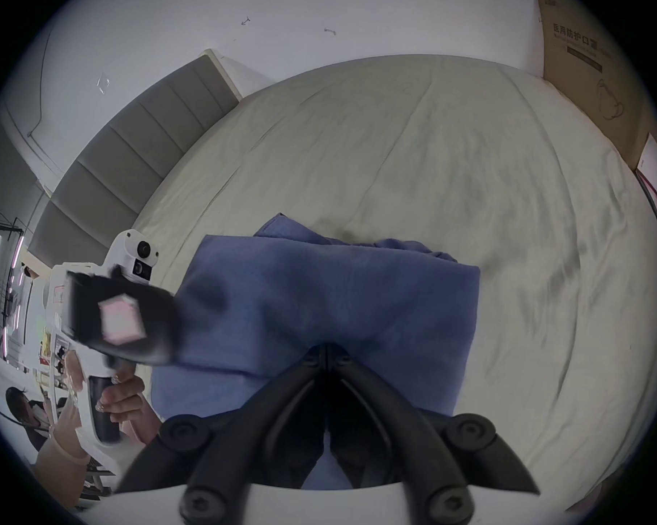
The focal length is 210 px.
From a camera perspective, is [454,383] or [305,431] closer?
[305,431]

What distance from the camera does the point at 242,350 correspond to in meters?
0.12

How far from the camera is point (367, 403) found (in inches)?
2.36

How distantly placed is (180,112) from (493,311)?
1071 millimetres

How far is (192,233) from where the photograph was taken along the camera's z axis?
0.873 ft

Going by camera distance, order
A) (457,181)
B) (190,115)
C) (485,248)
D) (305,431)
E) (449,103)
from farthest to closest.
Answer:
(190,115)
(449,103)
(457,181)
(485,248)
(305,431)

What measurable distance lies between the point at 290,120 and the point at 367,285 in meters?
0.39

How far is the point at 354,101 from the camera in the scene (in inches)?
12.08

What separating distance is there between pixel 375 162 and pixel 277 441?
0.24 metres

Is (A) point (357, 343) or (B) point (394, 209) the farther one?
(B) point (394, 209)

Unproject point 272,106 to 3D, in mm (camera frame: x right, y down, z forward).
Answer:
(-158, -449, 463)

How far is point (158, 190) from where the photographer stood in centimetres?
51.1

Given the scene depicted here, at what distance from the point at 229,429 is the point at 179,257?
290mm

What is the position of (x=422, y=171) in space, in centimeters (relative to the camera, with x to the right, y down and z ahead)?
(9.5, -9.1, 17.9)

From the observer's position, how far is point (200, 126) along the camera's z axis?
0.66 metres

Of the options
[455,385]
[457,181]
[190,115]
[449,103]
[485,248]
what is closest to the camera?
[455,385]

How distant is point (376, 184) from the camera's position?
0.19m

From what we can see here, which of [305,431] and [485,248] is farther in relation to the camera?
[485,248]

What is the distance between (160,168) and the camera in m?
0.56

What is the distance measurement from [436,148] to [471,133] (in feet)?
0.23

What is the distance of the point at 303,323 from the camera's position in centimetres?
11.7

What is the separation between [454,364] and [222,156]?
1.662ft

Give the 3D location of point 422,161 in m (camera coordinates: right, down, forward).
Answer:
(0.099, -0.107, 0.186)
